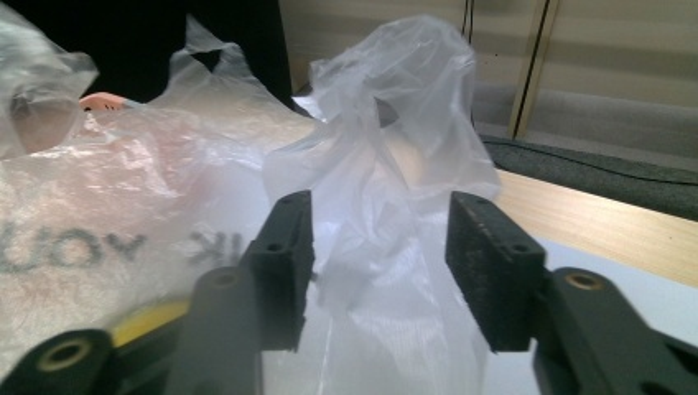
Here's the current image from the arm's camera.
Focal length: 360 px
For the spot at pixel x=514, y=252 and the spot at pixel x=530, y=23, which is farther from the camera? the spot at pixel x=530, y=23
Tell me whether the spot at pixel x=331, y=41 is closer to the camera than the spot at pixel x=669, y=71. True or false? false
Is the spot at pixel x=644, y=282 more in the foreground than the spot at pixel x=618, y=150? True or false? true
